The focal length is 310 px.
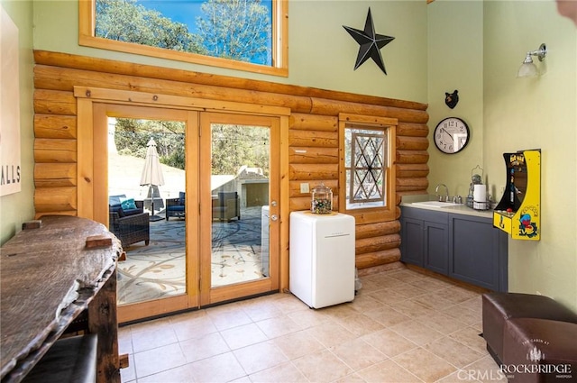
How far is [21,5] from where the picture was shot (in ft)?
7.77

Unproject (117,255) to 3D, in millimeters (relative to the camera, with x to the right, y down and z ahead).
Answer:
(-796, 298, 1467)

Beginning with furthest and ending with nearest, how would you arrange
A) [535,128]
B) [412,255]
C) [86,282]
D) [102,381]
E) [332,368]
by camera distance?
[412,255]
[535,128]
[332,368]
[102,381]
[86,282]

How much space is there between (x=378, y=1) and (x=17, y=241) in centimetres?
508

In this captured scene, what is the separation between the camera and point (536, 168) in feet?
9.41

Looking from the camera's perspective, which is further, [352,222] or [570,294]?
[352,222]

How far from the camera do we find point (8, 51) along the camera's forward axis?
6.52 feet

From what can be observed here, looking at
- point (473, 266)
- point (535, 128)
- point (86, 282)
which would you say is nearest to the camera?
point (86, 282)

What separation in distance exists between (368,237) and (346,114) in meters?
1.82

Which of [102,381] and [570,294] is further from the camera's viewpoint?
[570,294]

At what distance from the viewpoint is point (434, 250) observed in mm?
4418

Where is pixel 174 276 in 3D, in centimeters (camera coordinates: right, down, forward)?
(-124, 92, 342)

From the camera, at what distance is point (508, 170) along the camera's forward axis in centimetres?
333

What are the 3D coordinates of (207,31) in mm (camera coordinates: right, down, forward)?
(-918, -1825, 3582)

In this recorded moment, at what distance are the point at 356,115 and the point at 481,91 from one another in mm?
1772

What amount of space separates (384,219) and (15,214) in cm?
428

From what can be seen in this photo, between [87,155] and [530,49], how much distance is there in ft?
14.7

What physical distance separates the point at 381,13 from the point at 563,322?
14.3 ft

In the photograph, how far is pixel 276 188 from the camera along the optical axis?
3906 mm

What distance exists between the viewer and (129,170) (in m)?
3.16

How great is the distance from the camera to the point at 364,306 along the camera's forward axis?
11.7 ft

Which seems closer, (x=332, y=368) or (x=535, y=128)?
(x=332, y=368)

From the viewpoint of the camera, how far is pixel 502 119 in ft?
12.6
